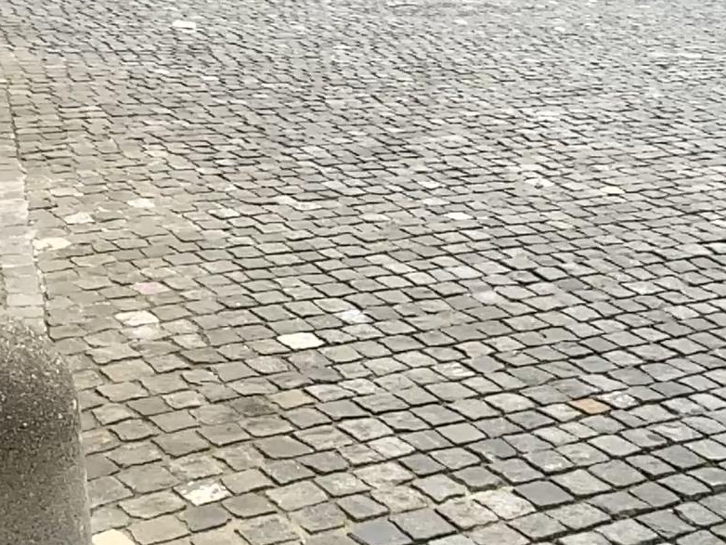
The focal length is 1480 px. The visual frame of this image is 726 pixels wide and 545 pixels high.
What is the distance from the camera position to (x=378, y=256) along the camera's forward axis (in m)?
4.90

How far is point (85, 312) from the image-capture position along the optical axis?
13.7 ft

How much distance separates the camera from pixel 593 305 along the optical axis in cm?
454

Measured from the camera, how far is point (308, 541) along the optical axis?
296cm
